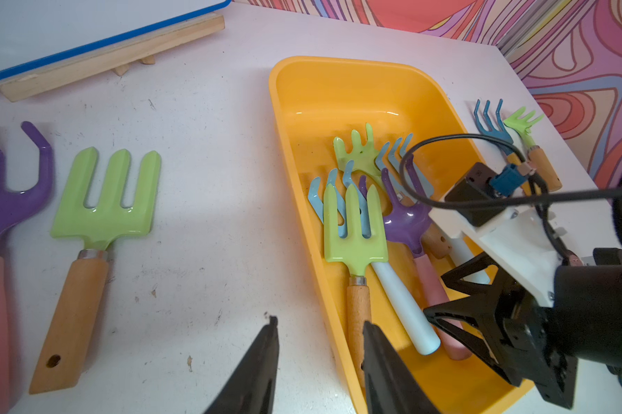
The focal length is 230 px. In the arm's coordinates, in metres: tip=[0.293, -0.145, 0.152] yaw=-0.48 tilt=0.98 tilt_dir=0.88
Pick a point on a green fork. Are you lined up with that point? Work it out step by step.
Green fork: at (102, 209)
Going straight down, the gripper lands at: (274, 337)
Error right in the image ≈ -0.161 m
Error up in the image ≈ 0.095 m
Image right, in the arm's axes = (cos(yaw), sin(yaw)) = (cos(-0.48), sin(-0.48)) = (0.887, -0.462)
Image up, in the arm's axes = (-sin(yaw), cos(yaw)) = (0.462, 0.887)
Move = error right * image right + error up * image up = -0.161 * (0.887, -0.462) + 0.095 * (0.462, 0.887) = (-0.099, 0.159) m
Target = tip + move = (0.293, -0.145) + (-0.099, 0.159) = (0.194, 0.014) m
Length of the move = sqrt((-0.099)^2 + 0.159^2) = 0.187 m
Lined up (within 0.02 m)? 0.187 >= 0.02, so no
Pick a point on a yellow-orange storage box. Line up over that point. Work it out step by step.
Yellow-orange storage box: at (345, 64)
Going straight down, the gripper lands at: (274, 337)
Error right in the image ≈ 0.055 m
Error up in the image ≈ 0.276 m
Image right, in the arm's axes = (cos(yaw), sin(yaw)) = (cos(-0.48), sin(-0.48)) = (0.887, -0.462)
Image up, in the arm's axes = (-sin(yaw), cos(yaw)) = (0.462, 0.887)
Move = error right * image right + error up * image up = 0.055 * (0.887, -0.462) + 0.276 * (0.462, 0.887) = (0.176, 0.219) m
Target = tip + move = (0.293, -0.145) + (0.176, 0.219) = (0.469, 0.074) m
Length of the move = sqrt(0.176^2 + 0.219^2) = 0.281 m
Lined up to begin with (within 0.02 m)? 0.281 >= 0.02, so no
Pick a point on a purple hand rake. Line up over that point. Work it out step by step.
Purple hand rake: at (406, 221)
Going straight down, the gripper lands at: (274, 337)
Error right in the image ≈ 0.140 m
Error up in the image ≈ 0.111 m
Image right, in the arm's axes = (cos(yaw), sin(yaw)) = (cos(-0.48), sin(-0.48)) = (0.887, -0.462)
Image up, in the arm's axes = (-sin(yaw), cos(yaw)) = (0.462, 0.887)
Move = error right * image right + error up * image up = 0.140 * (0.887, -0.462) + 0.111 * (0.462, 0.887) = (0.175, 0.034) m
Target = tip + move = (0.293, -0.145) + (0.175, 0.034) = (0.468, -0.111) m
Length of the move = sqrt(0.175^2 + 0.034^2) = 0.178 m
Lined up to begin with (within 0.02 m)? 0.178 >= 0.02, so no
